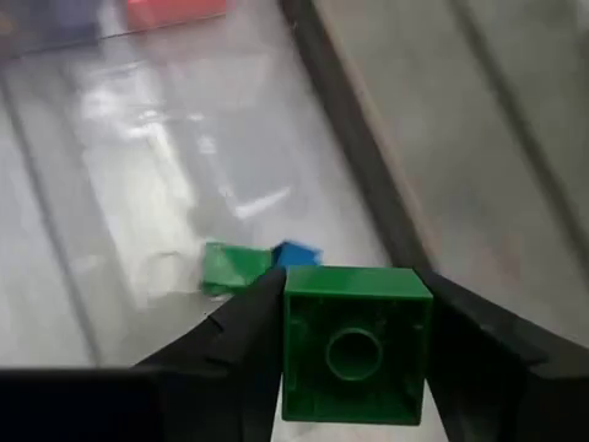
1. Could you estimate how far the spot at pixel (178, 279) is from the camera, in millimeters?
around 217 mm
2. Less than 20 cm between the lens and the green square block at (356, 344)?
yes
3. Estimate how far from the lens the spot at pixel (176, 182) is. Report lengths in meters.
around 0.228 m
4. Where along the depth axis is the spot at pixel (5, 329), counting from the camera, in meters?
around 0.189 m
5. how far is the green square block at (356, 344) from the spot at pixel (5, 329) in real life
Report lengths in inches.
around 7.2 in
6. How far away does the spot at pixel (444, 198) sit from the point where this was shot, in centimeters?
around 27.0 cm
